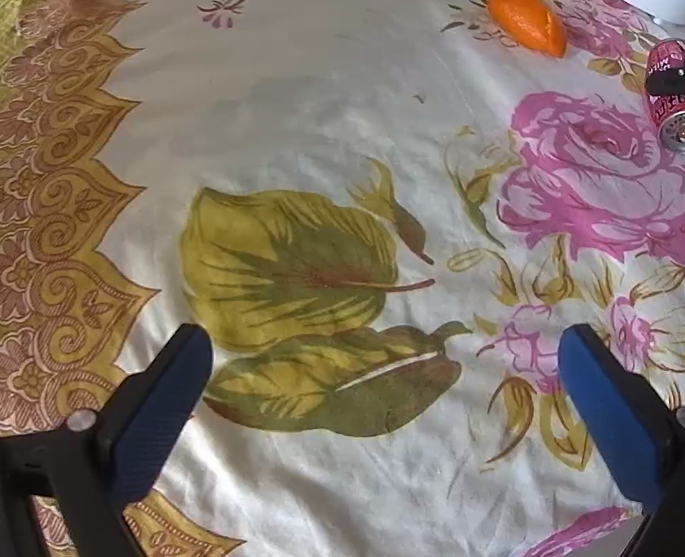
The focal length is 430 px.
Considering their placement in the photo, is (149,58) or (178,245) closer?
(178,245)

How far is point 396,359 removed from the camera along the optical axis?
0.187 metres

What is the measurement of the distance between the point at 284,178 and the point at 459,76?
0.427 feet

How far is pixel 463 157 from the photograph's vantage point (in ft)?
0.725

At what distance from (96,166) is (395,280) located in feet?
0.583

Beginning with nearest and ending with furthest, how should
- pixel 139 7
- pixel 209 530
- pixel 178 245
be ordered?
pixel 209 530
pixel 178 245
pixel 139 7

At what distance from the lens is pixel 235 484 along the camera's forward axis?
0.544 feet

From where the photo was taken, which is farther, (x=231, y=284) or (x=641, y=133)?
(x=641, y=133)

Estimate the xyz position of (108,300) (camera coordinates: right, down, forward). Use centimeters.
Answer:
(-11.6, 1.5, 18.9)

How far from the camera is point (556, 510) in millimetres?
162

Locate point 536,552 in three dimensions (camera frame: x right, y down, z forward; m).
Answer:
(0.086, 0.136, 0.158)

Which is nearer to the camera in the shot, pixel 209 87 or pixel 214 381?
pixel 214 381

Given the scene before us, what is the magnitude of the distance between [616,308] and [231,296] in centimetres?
19.6

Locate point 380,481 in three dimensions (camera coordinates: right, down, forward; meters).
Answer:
(0.014, 0.089, 0.169)

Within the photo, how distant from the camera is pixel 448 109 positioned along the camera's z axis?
0.231 meters

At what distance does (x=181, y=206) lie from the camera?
8.07 inches

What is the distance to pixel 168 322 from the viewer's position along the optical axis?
187 mm

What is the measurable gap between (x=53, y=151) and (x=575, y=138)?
0.326 m

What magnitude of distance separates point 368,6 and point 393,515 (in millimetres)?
309

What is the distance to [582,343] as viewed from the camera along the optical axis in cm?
9.8

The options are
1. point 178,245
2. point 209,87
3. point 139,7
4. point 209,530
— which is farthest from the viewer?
point 139,7

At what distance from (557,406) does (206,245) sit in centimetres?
18.5

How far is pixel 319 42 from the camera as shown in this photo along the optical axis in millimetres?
244
